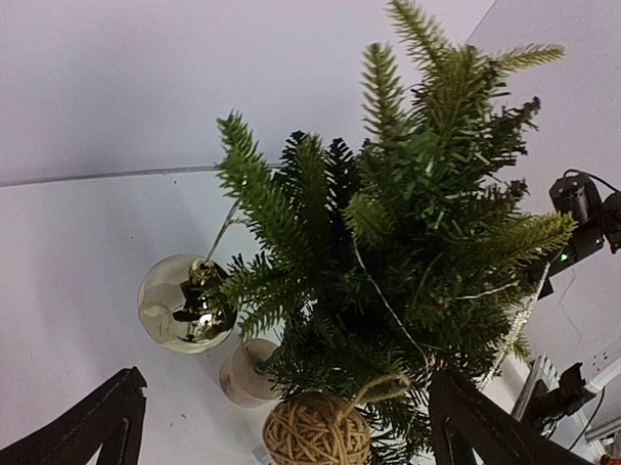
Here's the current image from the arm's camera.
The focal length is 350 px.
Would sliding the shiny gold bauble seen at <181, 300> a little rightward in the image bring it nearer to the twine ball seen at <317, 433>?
Yes

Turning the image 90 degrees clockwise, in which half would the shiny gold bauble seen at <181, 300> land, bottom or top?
Top

